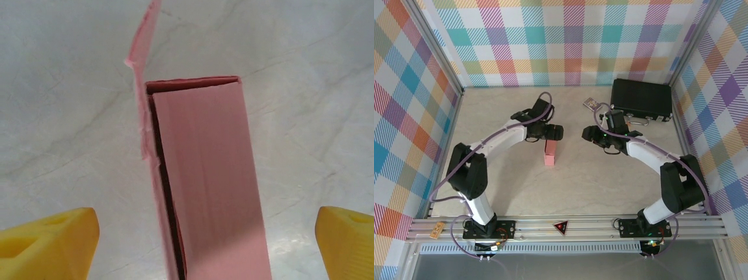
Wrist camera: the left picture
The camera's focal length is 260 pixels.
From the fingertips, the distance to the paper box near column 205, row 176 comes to 0.7 in.
